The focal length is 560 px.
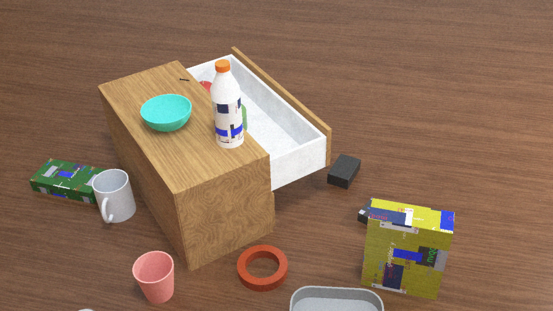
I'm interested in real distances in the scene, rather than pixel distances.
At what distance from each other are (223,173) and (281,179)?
171 mm

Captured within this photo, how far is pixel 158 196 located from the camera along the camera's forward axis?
4.058 feet

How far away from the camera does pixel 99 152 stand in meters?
1.58

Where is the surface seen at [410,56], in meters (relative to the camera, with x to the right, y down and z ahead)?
(0.465, -0.343, 1.936)

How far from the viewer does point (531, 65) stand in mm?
1869

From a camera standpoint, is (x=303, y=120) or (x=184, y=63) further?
(x=184, y=63)

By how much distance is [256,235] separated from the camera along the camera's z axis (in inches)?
51.40

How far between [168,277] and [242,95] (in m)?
0.60

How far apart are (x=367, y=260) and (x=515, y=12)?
1477 millimetres

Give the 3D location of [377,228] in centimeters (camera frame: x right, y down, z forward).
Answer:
(19.6, 14.2, 108.7)

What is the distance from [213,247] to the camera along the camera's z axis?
1245 millimetres

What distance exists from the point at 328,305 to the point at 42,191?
0.80 m

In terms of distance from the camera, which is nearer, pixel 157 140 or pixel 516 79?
pixel 157 140

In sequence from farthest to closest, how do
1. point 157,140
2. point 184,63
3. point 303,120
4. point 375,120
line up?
point 184,63, point 375,120, point 303,120, point 157,140

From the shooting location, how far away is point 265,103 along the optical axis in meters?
1.47

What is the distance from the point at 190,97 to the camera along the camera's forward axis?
4.435 feet

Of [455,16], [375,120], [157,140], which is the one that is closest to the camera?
[157,140]

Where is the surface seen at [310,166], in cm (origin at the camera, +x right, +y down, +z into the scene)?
(7.9, 2.5, 129.1)

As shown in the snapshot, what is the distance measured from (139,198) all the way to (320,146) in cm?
49.7

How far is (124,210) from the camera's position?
4.453 ft

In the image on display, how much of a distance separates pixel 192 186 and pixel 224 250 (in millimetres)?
228

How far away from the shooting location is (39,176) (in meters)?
1.45

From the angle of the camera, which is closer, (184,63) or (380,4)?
(184,63)
